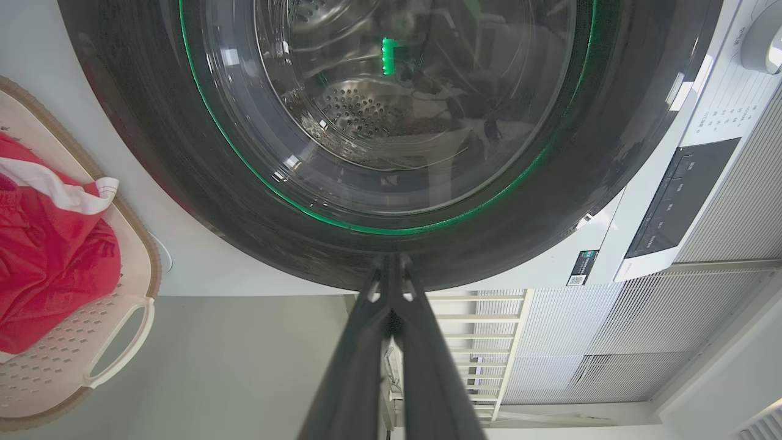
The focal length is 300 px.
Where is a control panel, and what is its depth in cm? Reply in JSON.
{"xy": [677, 201], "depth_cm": 33.2}
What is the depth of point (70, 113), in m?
0.278
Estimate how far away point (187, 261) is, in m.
0.390
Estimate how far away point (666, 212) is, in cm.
34.0
